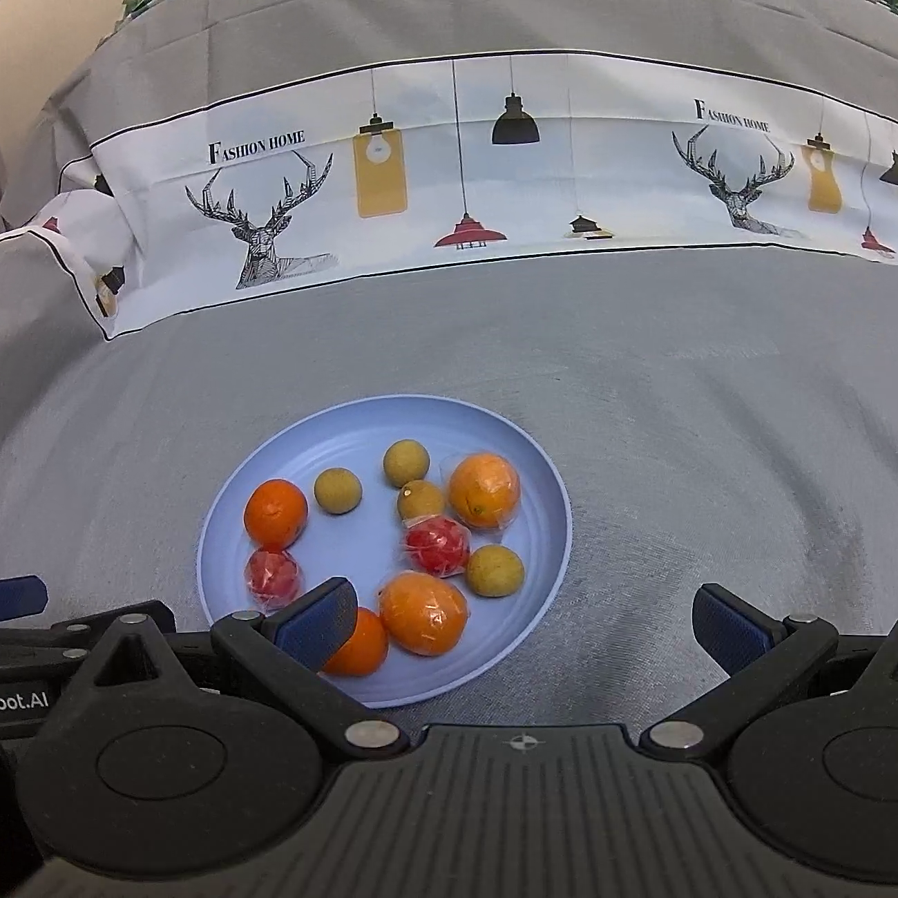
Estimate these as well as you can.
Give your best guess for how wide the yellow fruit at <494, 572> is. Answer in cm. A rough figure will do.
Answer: roughly 3 cm
